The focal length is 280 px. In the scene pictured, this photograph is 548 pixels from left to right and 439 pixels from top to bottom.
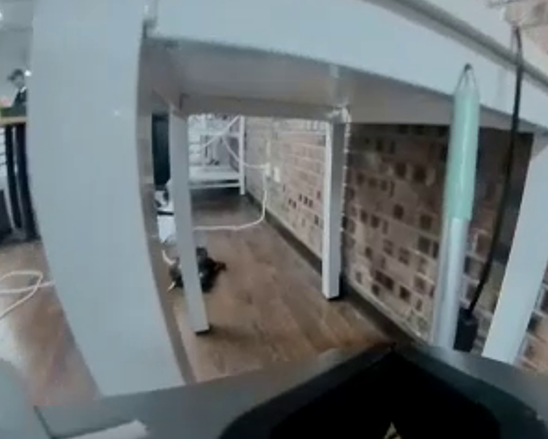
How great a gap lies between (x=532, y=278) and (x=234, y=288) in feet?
3.73

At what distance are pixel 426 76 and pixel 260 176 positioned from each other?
7.073 ft

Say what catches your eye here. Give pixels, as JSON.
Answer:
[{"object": "broom", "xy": [460, 204]}]

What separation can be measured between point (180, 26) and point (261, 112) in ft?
2.54

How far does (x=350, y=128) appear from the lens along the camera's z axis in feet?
3.11

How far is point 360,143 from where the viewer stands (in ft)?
2.95

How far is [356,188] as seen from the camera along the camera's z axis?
0.94 m

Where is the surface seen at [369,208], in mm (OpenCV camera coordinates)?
(305, -36, 876)

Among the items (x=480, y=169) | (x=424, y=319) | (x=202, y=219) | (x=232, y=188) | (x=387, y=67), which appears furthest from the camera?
(x=232, y=188)

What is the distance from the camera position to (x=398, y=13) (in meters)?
0.13

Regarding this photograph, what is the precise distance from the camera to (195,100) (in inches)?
30.58

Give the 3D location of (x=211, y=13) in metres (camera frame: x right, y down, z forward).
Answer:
(-0.034, -0.089, 0.115)

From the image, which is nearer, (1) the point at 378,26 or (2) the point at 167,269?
(1) the point at 378,26

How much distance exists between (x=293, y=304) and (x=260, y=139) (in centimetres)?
146.7

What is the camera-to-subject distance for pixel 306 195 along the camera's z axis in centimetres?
139.8

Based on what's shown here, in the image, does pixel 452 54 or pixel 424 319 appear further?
pixel 424 319

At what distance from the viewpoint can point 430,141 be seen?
0.59m

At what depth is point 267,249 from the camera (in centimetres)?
165.6
